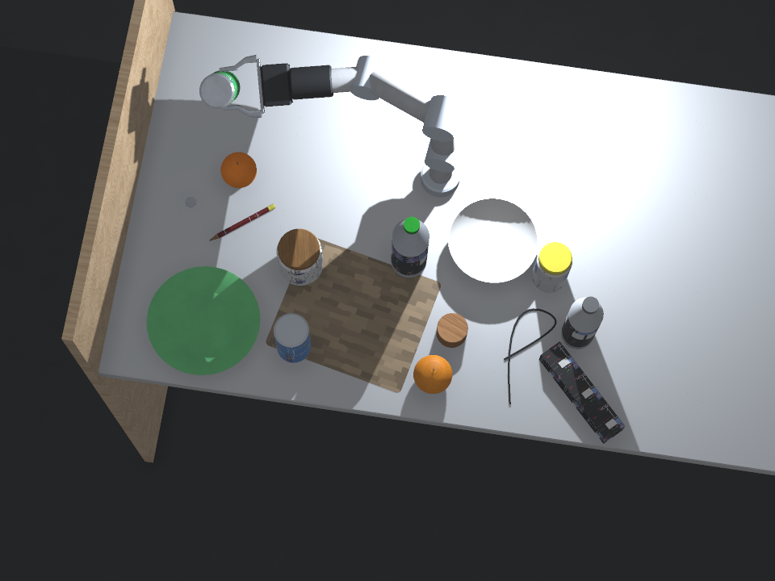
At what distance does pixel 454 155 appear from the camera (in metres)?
3.027

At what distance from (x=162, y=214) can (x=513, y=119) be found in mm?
731

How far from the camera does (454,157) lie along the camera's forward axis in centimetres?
302.9

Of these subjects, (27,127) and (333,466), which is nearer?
(333,466)

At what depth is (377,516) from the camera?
384.7 centimetres

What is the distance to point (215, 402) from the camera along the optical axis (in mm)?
3924

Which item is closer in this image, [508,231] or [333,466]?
[508,231]

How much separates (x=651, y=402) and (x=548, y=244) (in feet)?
1.199

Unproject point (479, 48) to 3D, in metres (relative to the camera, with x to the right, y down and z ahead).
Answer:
(0.243, -0.639, 4.216)

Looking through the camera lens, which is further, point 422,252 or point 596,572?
point 596,572

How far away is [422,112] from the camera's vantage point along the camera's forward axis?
2915mm

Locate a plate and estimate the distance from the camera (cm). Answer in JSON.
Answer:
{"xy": [203, 320], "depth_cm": 310.0}

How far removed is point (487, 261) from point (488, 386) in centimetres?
25.0

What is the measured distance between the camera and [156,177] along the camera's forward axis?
10.467 feet

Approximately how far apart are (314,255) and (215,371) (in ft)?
0.958

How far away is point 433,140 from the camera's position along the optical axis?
9.742 ft

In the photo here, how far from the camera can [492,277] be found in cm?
311.8

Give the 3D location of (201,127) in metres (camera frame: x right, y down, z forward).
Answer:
(-0.375, -0.328, 3.224)
